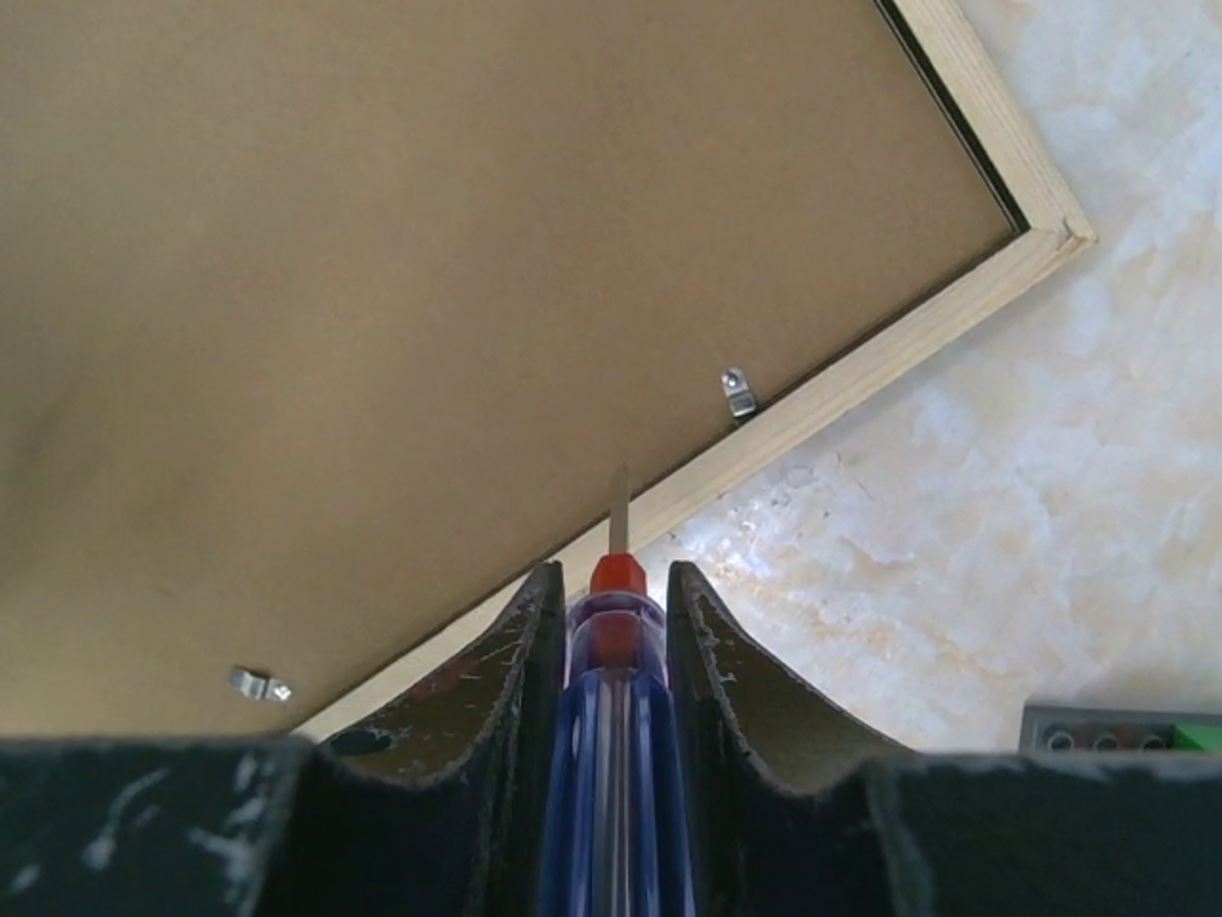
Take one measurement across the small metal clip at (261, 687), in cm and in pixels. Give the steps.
Actual span ~ 2.1 cm
Edges: (230, 678), (289, 696)
Span in the image = sqrt((289 - 230)**2 + (696 - 678)**2) = 62 px
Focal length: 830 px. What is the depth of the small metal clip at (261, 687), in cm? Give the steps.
Depth = focal length * actual span / span in the image = 830 * 2.1 / 62 = 28.1 cm
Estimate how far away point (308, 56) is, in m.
0.260
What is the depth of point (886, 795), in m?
0.033
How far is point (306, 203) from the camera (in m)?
0.267
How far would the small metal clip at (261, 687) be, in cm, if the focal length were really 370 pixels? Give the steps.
Depth = focal length * actual span / span in the image = 370 * 2.1 / 62 = 12.5 cm
